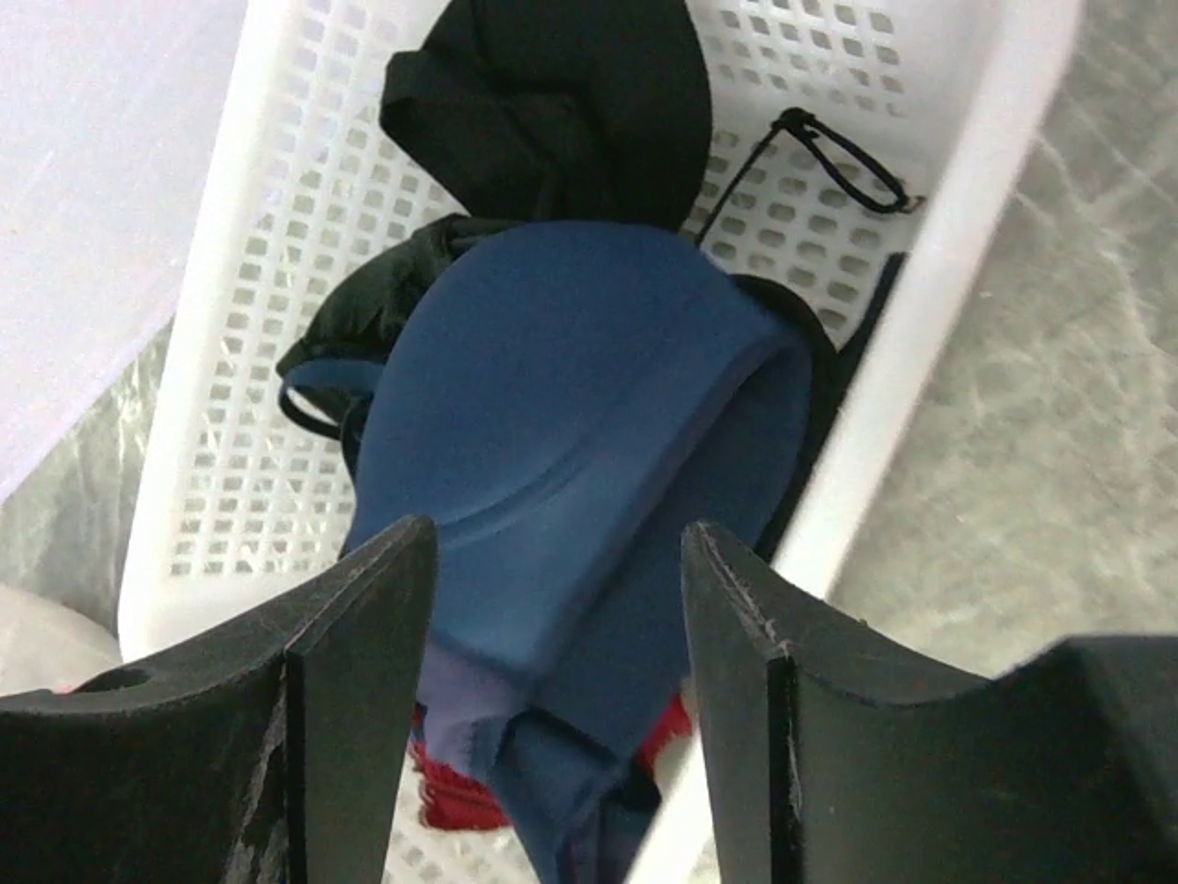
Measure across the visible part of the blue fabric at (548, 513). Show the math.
True span: about 16.4 cm
Edges: (446, 760), (666, 234)
Span in the image = sqrt((666 - 446)^2 + (760 - 234)^2) = 570 px
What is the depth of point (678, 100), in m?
0.252
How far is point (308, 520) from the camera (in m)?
0.375
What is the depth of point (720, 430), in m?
0.214
